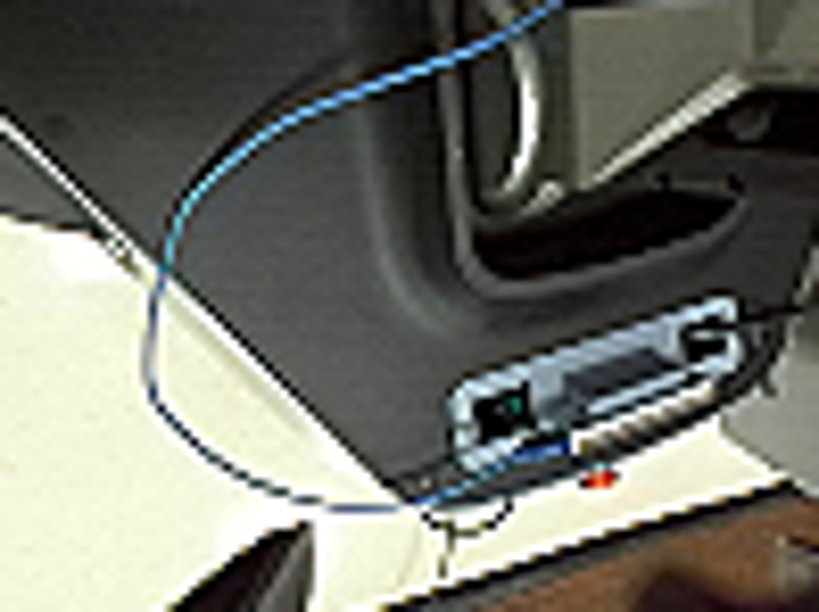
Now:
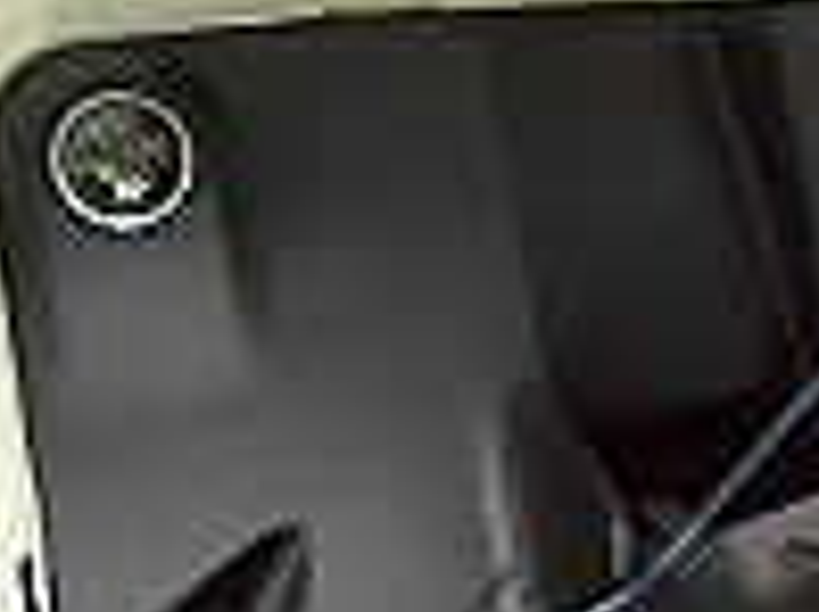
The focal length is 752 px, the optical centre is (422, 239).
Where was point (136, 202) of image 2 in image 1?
out of view
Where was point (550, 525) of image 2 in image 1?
out of view
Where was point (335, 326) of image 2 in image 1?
out of view
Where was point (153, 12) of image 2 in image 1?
out of view
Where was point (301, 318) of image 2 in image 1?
out of view
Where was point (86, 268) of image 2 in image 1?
out of view
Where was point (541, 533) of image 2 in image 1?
out of view
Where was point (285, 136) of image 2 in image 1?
out of view
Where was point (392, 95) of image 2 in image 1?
out of view
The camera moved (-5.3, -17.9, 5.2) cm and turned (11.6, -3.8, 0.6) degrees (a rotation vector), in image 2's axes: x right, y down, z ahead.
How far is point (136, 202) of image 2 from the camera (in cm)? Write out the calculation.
Same point in image 1: out of view, so can't triangulate
Estimated depth ≈ 30.4 cm
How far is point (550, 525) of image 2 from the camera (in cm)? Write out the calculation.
Same point in image 1: out of view, so can't triangulate
Estimated depth ≈ 33.4 cm
